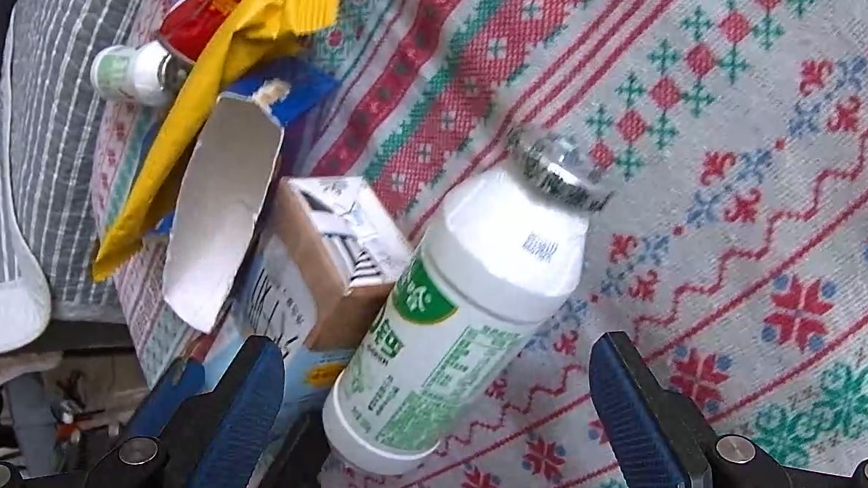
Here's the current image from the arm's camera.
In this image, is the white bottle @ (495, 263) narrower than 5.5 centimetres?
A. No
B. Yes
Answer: B. Yes
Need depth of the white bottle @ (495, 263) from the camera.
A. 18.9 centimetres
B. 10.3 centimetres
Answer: B. 10.3 centimetres
